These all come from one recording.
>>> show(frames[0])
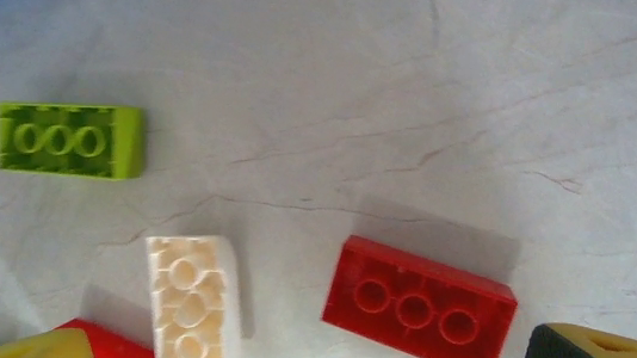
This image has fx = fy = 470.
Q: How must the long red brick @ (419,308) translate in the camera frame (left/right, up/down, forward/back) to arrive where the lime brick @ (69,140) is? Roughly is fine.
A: 145 mm left, 65 mm up, 30 mm forward
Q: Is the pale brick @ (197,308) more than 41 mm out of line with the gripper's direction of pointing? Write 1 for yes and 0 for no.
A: 1
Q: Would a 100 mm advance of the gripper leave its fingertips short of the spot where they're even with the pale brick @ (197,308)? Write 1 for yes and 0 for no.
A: 0
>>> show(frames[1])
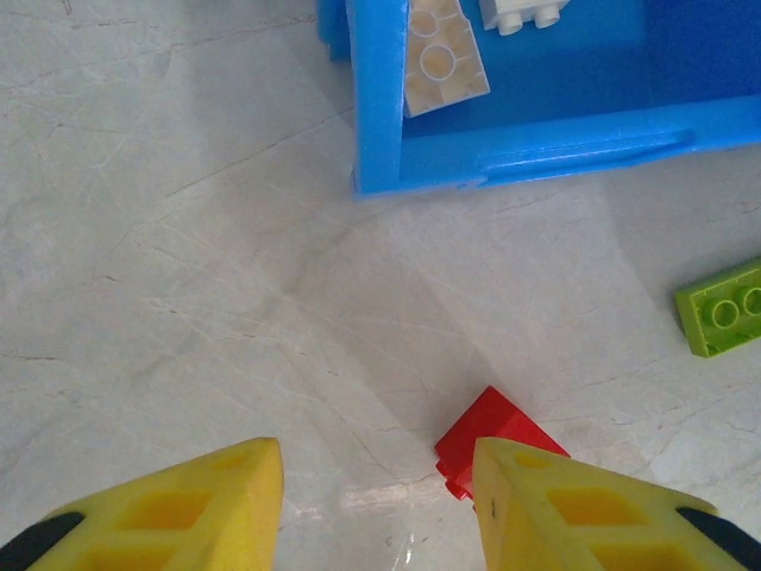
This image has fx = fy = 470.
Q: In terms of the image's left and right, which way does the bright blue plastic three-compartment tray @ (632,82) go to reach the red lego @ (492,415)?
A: left
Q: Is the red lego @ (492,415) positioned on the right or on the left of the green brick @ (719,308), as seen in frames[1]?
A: left
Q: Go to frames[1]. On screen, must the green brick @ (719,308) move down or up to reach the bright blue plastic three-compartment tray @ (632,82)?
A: up
